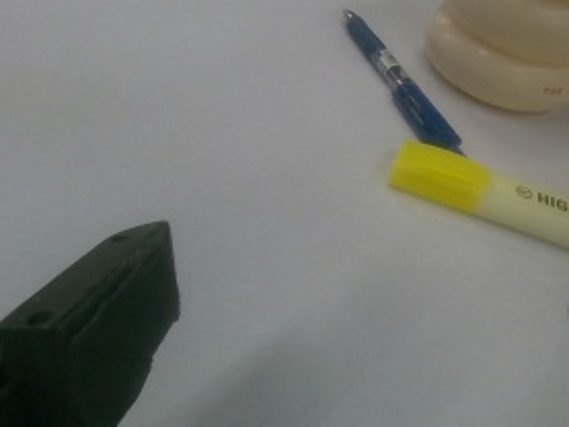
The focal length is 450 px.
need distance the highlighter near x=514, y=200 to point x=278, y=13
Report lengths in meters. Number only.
0.199
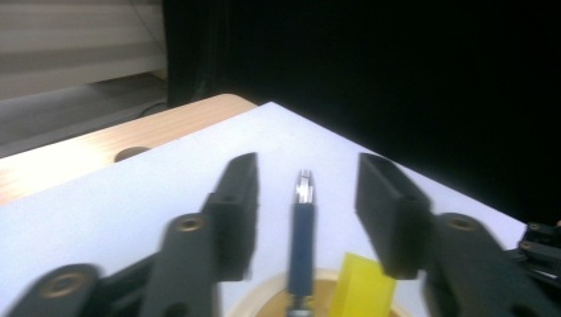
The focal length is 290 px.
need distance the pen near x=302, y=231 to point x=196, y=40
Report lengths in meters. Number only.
1.404
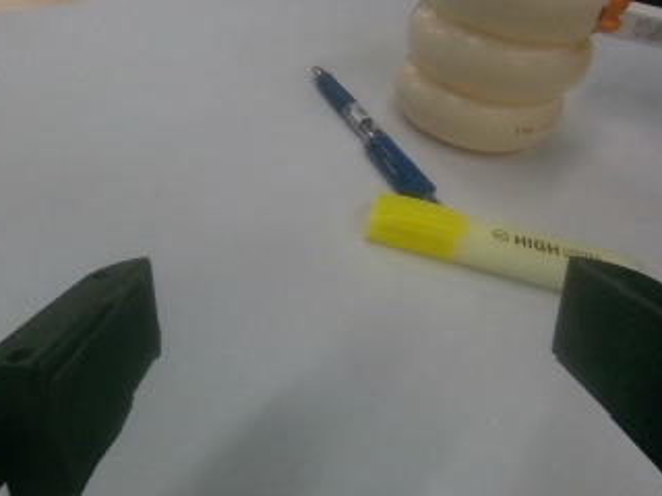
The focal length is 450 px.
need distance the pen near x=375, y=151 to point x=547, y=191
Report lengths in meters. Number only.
0.098
